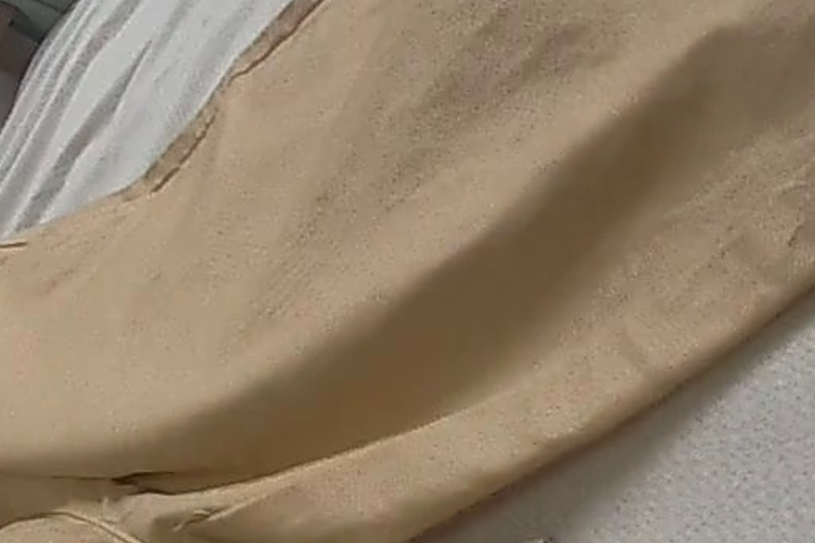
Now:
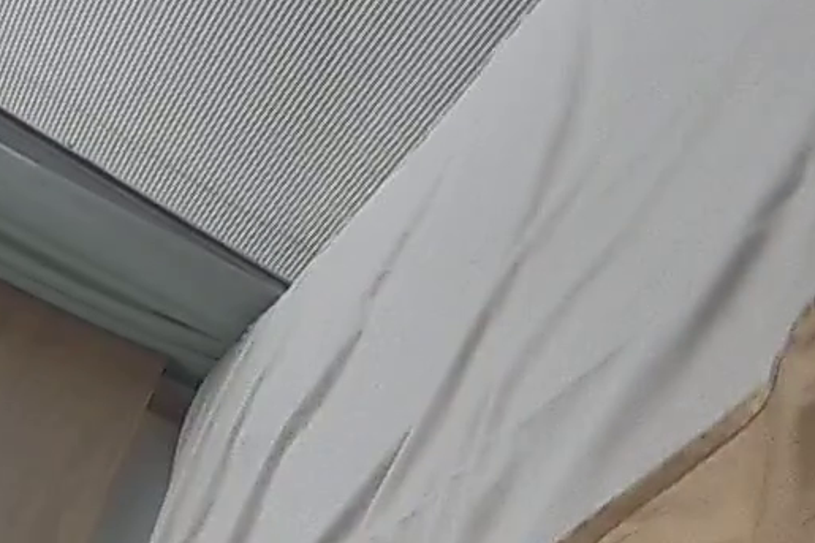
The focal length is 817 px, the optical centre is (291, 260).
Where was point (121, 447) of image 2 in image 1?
out of view
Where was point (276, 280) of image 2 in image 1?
out of view
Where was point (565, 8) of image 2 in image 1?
out of view
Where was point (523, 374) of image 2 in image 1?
out of view
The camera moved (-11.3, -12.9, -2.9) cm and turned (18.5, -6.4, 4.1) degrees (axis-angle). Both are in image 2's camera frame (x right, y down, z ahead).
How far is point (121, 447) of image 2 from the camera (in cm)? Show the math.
In image 1: out of view, so can't triangulate
Depth ≈ 137.3 cm
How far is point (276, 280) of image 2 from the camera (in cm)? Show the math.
In image 1: out of view, so can't triangulate
Depth ≈ 147.7 cm
